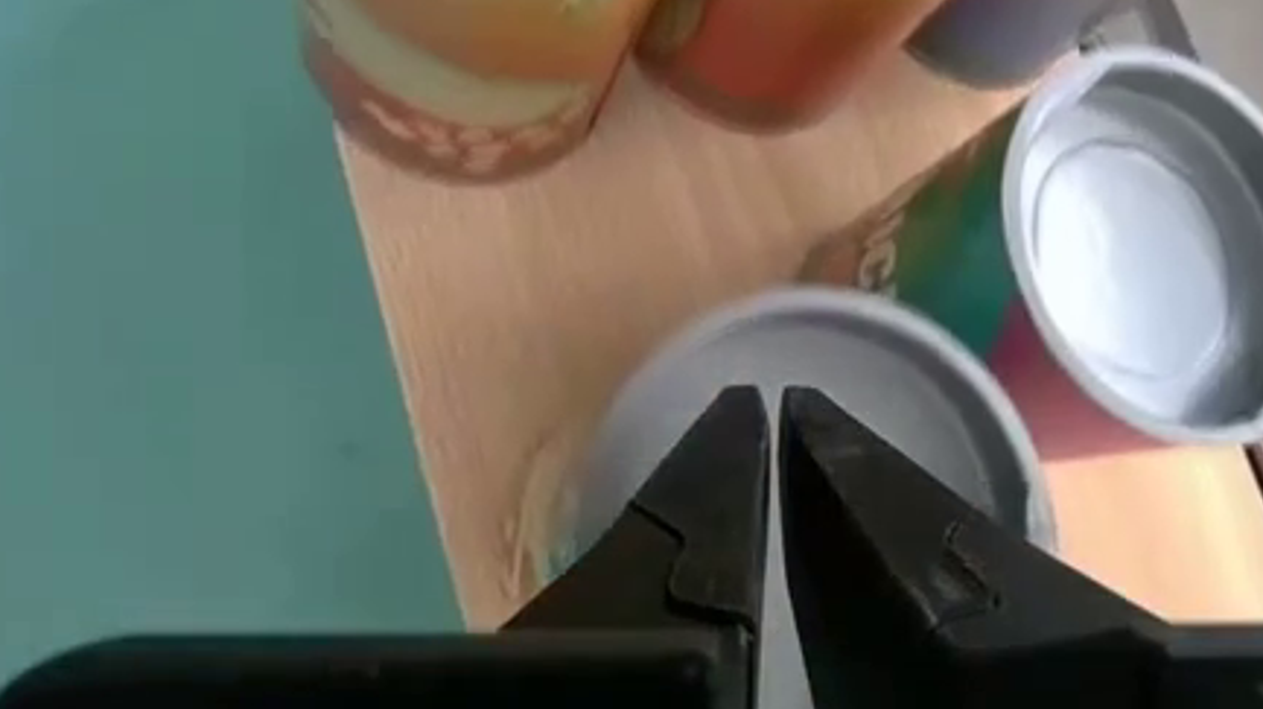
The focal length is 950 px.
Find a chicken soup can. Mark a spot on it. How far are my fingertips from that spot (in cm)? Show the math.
Where the fingertips would meet: at (792, 437), depth ~ 10.9 cm
Chicken soup can: at (1109, 240), depth ~ 15.3 cm
Ahead = object depth - fingertip depth = 15.3 - 10.9 = 4.4 cm
Right of the fingertips ~ 5.6 cm
Down from the fingertips ~ -2.4 cm
Total distance = sqrt(ahead**2 + right**2 + down**2) = sqrt(4.4**2 + 5.6**2 + (-2.4)**2) = 7.5 cm
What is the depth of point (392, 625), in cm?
30.6
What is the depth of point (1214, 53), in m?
1.705
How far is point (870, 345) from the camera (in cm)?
12.9
